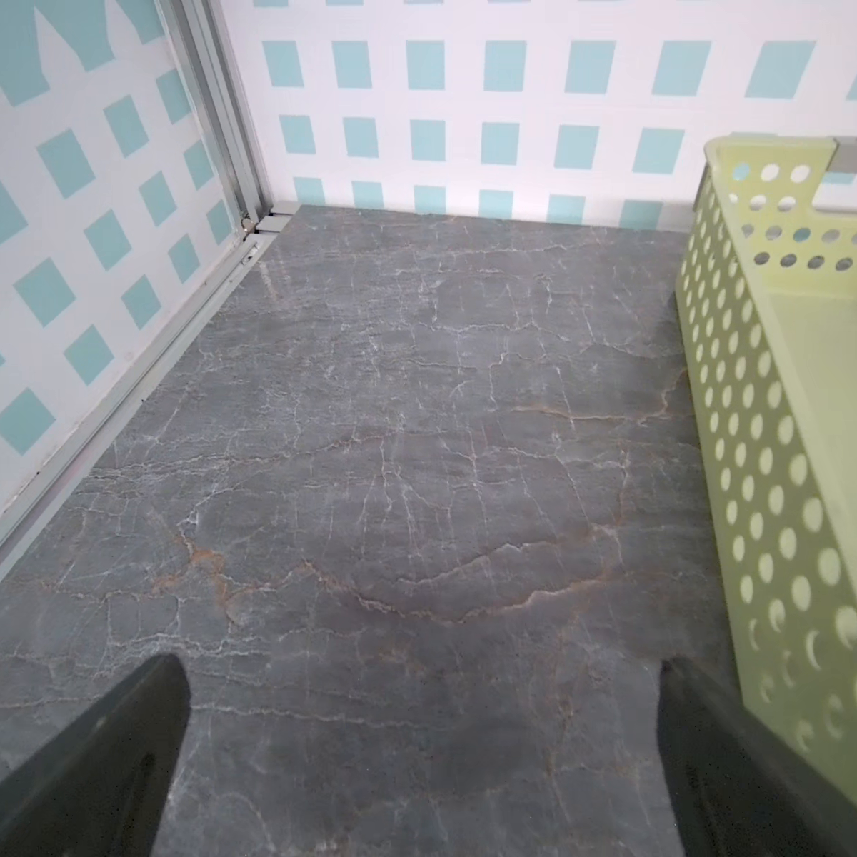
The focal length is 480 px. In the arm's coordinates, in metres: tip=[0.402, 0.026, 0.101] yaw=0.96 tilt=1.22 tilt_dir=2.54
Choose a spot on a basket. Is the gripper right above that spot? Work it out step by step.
Basket: pixel (762, 415)
Going straight down, the gripper lands at: (426, 776)
Gap right in the image ≈ 0.120 m
Gap up in the image ≈ 0.084 m
Image right, in the arm's axes = (cos(yaw), sin(yaw)) = (cos(0.96), sin(0.96)) = (0.574, 0.819)
Image up, in the arm's axes = (-sin(yaw), cos(yaw)) = (-0.819, 0.574)
Move = gap right * image right + gap up * image up = 0.120 * (0.574, 0.819) + 0.084 * (-0.819, 0.574) = (0.000, 0.146) m
New position = tip + move = (0.402, 0.026) + (0.000, 0.146) = (0.402, 0.172) m
Distance to move = sqrt(0.000^2 + 0.146^2) = 0.146 m
Lined up (within 0.02 m)? 0.146 >= 0.02, so no
